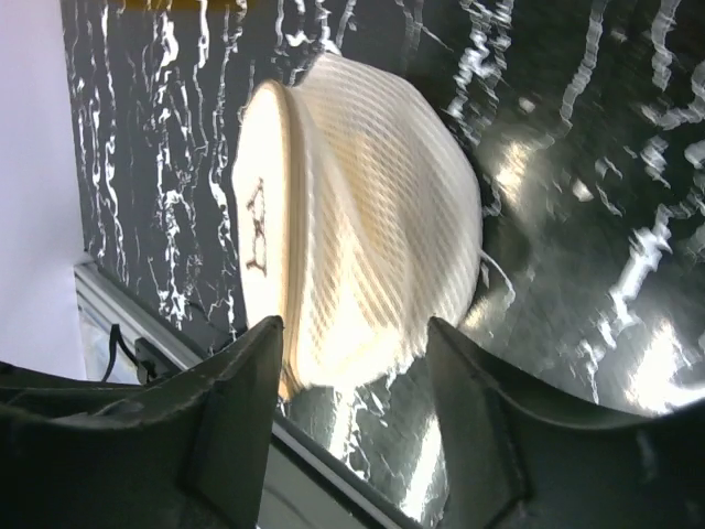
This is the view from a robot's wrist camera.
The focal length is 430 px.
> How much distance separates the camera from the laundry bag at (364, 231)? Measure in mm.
190 millimetres
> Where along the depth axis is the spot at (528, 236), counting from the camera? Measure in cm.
21.7 centimetres
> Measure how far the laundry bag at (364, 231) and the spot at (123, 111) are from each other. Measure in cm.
39.2 centimetres
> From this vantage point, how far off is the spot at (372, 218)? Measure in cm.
19.3 centimetres
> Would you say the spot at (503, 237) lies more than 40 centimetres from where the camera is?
no
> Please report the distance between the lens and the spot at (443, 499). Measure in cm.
29.2 centimetres
